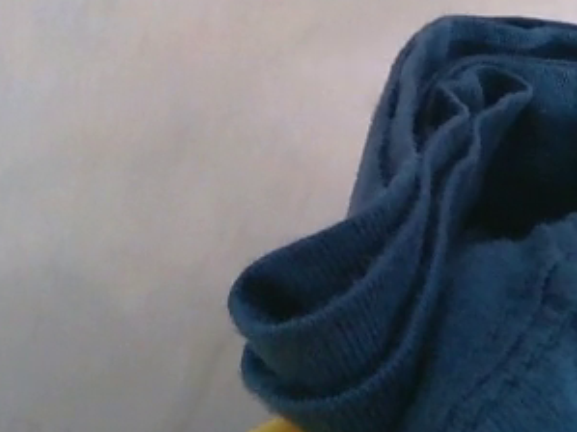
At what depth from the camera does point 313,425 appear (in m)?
0.073

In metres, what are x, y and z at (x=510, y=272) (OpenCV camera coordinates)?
(0.022, 0.006, 0.073)

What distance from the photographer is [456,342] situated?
0.232 ft

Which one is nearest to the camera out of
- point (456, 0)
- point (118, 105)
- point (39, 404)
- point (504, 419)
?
point (504, 419)

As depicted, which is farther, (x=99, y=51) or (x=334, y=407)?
(x=99, y=51)

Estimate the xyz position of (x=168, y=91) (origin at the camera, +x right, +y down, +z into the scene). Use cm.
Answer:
(-4.1, -4.3, 26.7)

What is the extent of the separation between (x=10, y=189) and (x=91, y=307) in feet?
0.136

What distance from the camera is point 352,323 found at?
72 millimetres

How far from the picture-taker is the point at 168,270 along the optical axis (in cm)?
25.3

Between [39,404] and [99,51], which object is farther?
[99,51]

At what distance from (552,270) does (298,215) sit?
218 millimetres

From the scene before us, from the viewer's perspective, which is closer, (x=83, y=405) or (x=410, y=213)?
(x=410, y=213)

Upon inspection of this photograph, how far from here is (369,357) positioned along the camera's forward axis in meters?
0.072

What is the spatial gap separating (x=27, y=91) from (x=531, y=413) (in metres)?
0.211

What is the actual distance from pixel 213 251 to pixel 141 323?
0.035 meters

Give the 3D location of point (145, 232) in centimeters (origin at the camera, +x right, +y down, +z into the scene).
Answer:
(-4.5, 0.5, 25.1)

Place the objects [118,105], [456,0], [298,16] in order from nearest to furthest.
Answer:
1. [118,105]
2. [298,16]
3. [456,0]

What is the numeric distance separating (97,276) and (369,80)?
0.146 m

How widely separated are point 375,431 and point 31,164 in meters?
0.187

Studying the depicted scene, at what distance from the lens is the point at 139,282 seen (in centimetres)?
24.7

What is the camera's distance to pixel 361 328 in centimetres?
7.2

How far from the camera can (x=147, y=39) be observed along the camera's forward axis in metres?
0.266

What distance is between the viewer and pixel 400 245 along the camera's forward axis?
7.5cm
